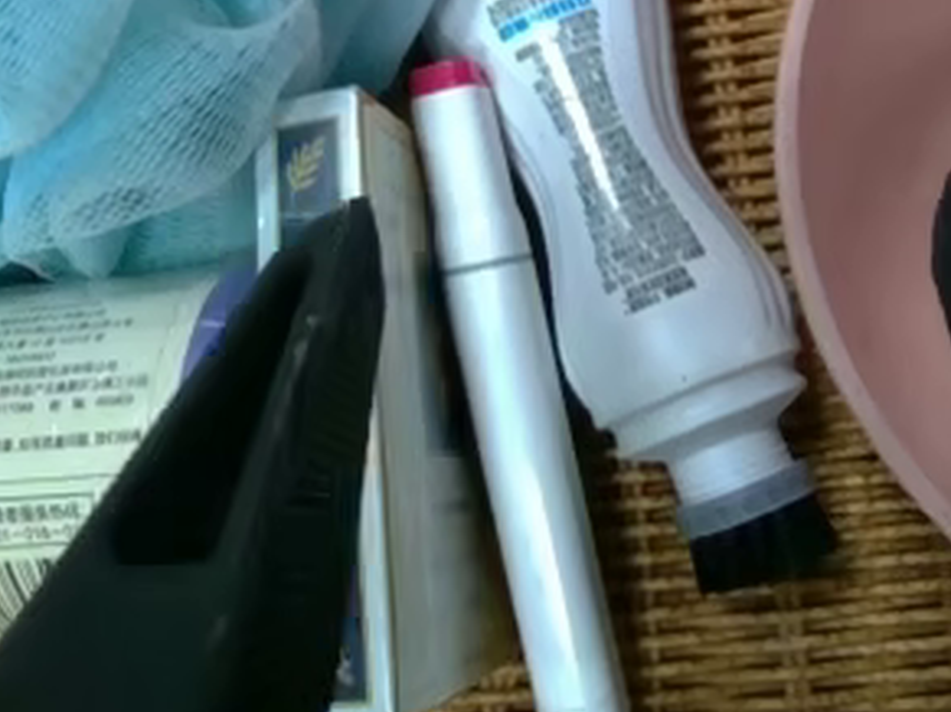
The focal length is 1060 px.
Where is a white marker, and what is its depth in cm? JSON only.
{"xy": [478, 230], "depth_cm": 18.5}
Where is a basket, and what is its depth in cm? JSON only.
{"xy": [848, 694], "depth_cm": 20.0}
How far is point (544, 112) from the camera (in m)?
0.189
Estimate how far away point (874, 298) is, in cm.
17.8
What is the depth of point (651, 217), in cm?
18.6
